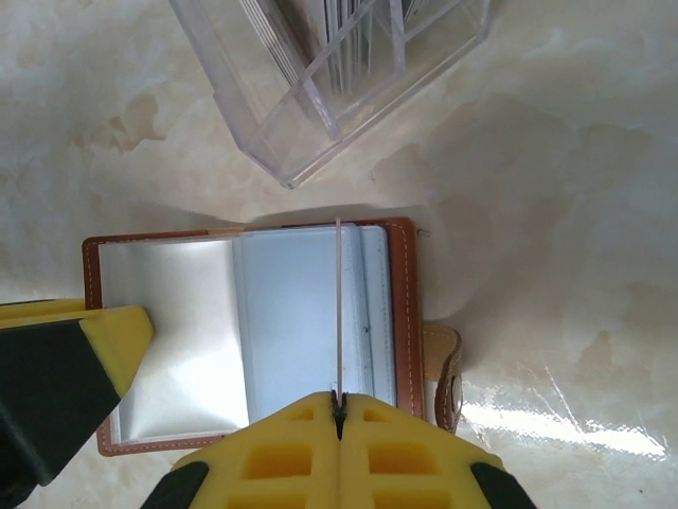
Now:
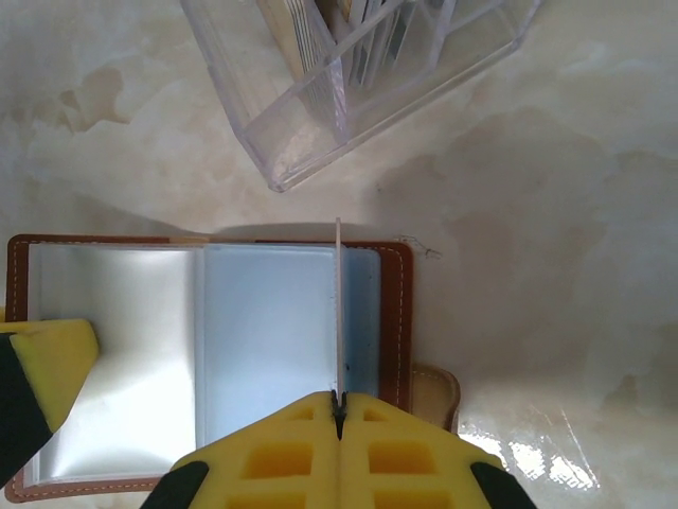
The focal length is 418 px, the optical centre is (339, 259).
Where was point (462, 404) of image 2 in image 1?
[461, 362]
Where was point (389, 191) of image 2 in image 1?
[382, 180]
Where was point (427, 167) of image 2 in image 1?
[412, 155]
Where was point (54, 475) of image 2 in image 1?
[132, 437]
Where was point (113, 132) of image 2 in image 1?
[154, 148]
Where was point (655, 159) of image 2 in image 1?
[614, 130]
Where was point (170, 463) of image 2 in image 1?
[220, 424]
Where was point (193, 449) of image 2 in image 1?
[237, 411]
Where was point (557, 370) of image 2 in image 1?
[538, 329]
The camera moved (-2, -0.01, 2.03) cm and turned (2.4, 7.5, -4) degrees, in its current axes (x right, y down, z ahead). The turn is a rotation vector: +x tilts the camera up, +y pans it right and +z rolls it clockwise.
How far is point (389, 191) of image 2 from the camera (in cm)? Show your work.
Same point in image 1: (382, 180)
Lens distortion: small
Without the rotation = (382, 180) rotated by (-2.4, -7.5, 4) degrees = (332, 200)
Disparity in x = 332 - 389 = -57 px
Pixels from centre = 332 - 339 = -7 px
Depth = (focal length * move right - pixels from centre * move ahead) / disparity = (418 * (-2) - (-7) * 2.03) / (-57) = (-836 - (-14.21)) / (-57) = -821.79 / (-57) = 14.4 cm
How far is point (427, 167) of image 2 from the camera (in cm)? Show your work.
Same point in image 1: (412, 155)
Lens distortion: small
Without the rotation = (412, 155) rotated by (-2.4, -7.5, 4) degrees = (362, 178)
Disparity in x = 362 - 427 = -65 px
Pixels from centre = 362 - 339 = 23 px
Depth = (focal length * move right - pixels from centre * move ahead) / disparity = (418 * (-2) - 23 * 2.03) / (-65) = (-836 - 46.69) / (-65) = -882.69 / (-65) = 13.6 cm
